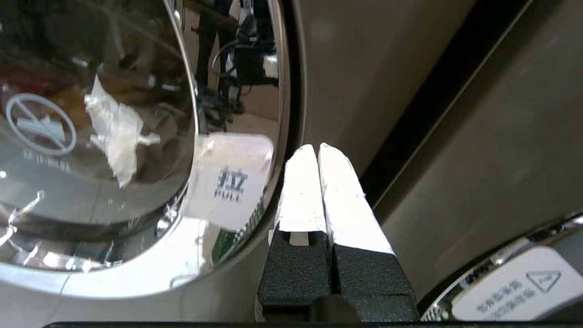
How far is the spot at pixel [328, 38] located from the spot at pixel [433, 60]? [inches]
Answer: 3.0 inches.
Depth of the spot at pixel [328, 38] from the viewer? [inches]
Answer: 7.3 inches.
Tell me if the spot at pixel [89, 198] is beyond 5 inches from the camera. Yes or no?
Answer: Yes.
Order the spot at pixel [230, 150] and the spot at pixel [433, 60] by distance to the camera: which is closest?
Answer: The spot at pixel [433, 60].
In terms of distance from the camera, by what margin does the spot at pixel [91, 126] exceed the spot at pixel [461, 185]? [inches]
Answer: 1.3 inches.
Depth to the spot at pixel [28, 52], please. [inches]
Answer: 8.0 inches.
